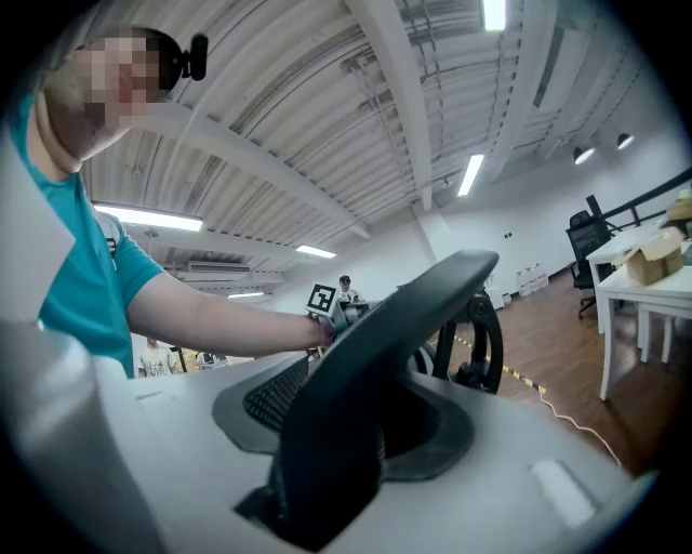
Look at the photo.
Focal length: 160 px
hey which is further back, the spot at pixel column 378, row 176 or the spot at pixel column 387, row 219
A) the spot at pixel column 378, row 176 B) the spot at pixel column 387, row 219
B

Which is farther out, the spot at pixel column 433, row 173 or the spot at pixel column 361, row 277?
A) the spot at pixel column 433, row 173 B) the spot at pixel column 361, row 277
B

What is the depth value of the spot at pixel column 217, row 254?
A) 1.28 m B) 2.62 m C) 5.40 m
B

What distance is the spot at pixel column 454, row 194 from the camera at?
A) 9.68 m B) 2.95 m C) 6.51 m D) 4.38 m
B

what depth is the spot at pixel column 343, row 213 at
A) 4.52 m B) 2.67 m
B

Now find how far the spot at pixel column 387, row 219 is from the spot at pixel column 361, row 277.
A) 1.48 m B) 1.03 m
A

